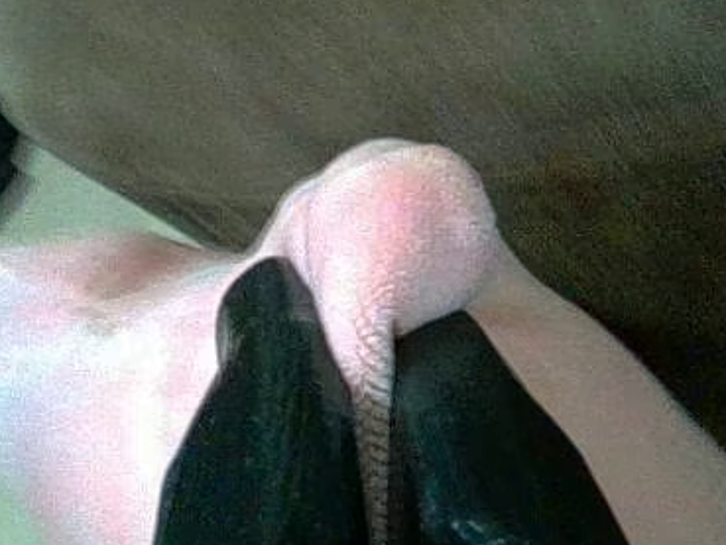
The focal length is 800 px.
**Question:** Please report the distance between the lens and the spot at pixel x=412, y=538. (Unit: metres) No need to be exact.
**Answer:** about 0.07 m

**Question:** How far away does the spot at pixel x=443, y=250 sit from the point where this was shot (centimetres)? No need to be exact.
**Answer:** about 8 cm

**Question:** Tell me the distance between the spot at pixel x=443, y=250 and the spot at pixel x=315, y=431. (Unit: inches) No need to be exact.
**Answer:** about 1 in

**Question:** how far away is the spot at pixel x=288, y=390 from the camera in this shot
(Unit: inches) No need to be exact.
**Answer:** about 3 in

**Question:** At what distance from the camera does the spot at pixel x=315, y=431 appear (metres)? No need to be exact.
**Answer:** about 0.07 m

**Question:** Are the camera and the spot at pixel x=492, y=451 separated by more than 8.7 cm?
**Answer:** no

